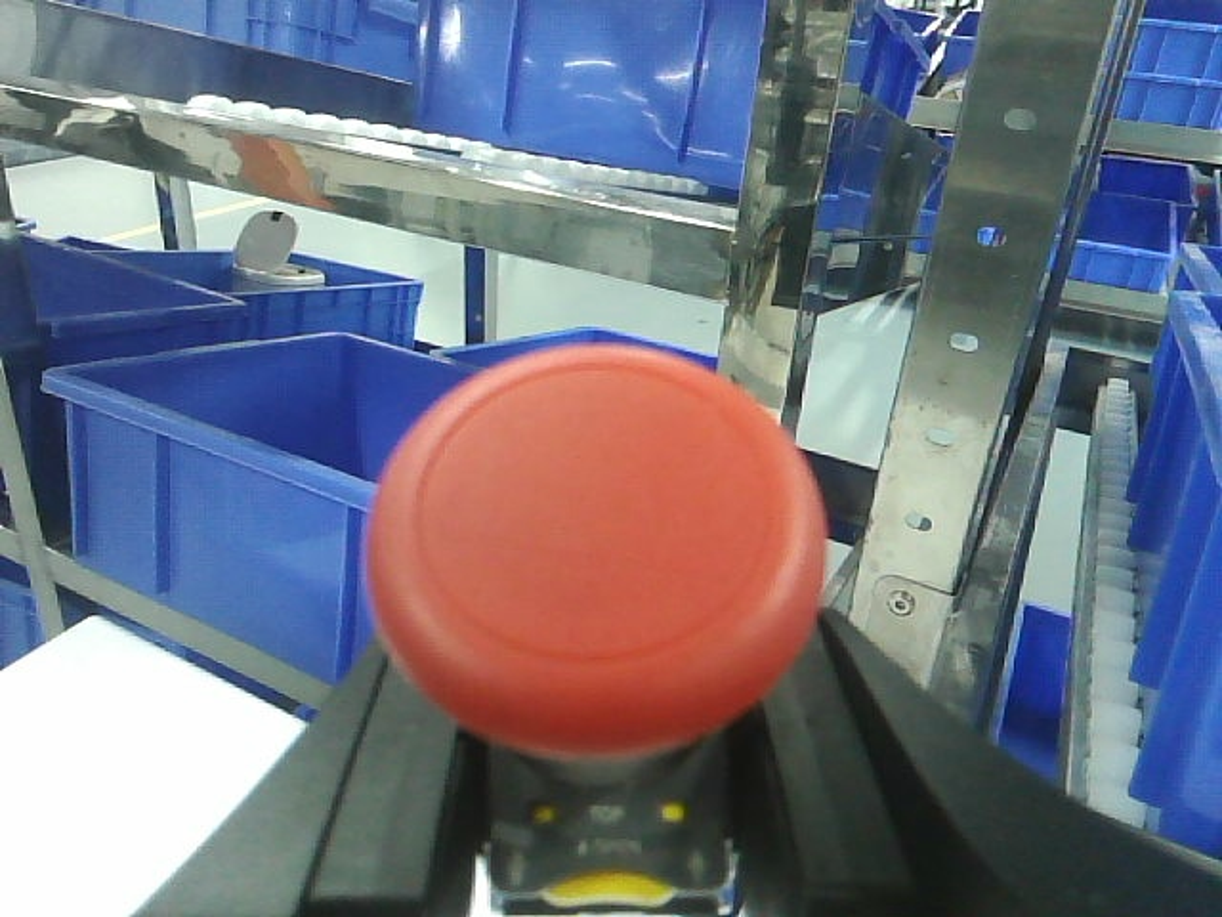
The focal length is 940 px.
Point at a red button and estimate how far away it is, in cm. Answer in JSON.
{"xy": [600, 530], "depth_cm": 7.6}
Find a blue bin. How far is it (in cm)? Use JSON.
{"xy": [226, 463], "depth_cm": 67.1}
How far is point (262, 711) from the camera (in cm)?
59.1
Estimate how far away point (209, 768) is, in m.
0.549
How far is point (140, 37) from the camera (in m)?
0.796
